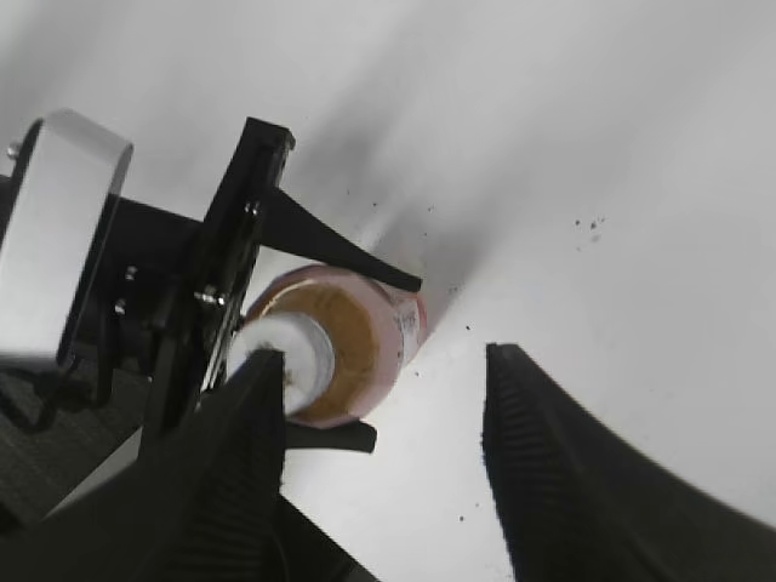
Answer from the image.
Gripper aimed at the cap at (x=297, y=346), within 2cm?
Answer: no
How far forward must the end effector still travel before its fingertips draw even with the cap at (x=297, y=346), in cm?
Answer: 4.9
